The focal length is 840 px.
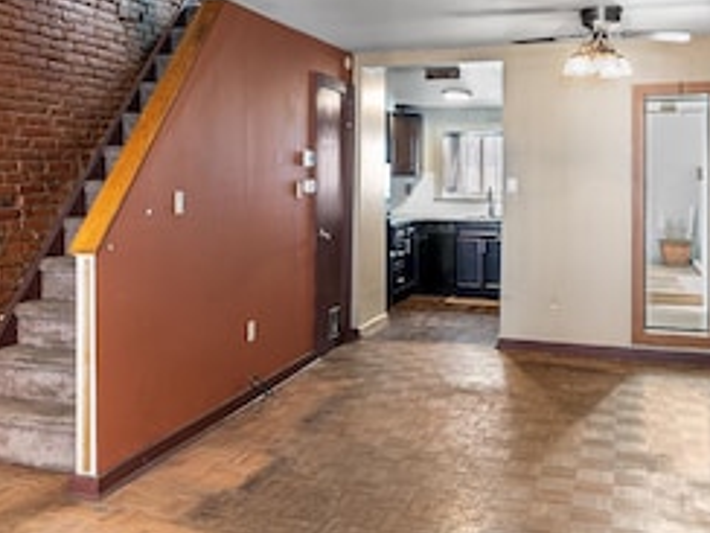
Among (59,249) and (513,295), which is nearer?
(59,249)

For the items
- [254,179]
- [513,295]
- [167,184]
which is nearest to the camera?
[167,184]

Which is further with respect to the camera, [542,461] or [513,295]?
[513,295]

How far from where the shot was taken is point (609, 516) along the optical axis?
3543mm

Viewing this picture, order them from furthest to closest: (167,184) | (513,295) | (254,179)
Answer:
1. (513,295)
2. (254,179)
3. (167,184)

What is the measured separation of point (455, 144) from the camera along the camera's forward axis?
9.89 metres

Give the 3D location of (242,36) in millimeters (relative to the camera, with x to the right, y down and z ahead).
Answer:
(-673, -1378, 4862)

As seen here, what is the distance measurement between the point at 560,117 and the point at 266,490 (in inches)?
153

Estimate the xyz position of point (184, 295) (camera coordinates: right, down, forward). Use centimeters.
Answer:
(-89, 13, 437)

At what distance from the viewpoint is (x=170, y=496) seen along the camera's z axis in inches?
145

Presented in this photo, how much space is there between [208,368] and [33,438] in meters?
0.99

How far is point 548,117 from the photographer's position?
642cm

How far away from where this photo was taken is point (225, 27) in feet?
15.2

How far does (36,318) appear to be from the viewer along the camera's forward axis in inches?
172

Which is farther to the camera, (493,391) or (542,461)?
(493,391)

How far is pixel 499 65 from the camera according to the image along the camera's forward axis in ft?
23.8

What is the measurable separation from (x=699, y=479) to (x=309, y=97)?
346 centimetres

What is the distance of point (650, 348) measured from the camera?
6.37m

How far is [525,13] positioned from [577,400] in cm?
238

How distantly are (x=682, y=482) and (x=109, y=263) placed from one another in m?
2.72

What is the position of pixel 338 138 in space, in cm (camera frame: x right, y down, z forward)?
(-14, -103, 655)

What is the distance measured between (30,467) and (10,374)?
510 millimetres

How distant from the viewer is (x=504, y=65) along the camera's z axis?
6491mm
